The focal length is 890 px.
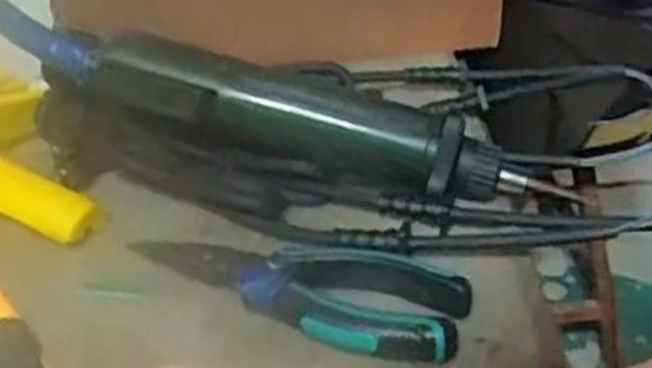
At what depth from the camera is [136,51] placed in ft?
1.416

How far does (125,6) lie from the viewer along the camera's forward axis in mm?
594

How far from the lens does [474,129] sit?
1.697 ft

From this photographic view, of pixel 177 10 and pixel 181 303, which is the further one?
pixel 177 10

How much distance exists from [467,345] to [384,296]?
0.043 meters

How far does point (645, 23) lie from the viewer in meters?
1.058

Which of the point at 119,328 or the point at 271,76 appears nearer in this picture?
the point at 119,328

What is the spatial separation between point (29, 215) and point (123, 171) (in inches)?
2.23

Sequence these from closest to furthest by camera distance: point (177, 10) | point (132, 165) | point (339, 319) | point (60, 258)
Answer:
point (339, 319) < point (60, 258) < point (132, 165) < point (177, 10)

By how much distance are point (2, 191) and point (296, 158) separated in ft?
0.489

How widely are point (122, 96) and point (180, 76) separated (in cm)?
3.7

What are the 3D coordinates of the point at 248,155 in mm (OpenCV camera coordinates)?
(-39, -14, 447)

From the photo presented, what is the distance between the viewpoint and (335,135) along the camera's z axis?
437 millimetres

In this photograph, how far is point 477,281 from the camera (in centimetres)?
39.7

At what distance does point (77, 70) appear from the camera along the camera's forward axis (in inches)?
17.53

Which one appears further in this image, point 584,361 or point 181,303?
point 584,361

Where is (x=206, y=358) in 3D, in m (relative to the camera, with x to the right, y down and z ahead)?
(-0.050, 0.073, 0.372)

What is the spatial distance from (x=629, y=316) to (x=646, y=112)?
58.7 cm

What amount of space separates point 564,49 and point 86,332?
817 mm

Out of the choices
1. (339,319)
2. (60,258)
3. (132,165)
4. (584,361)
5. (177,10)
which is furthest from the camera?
(584,361)

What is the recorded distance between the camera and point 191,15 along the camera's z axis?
0.589 metres

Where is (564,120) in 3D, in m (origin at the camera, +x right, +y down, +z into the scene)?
(0.270, -0.072, 1.022)

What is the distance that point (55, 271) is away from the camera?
1.359ft
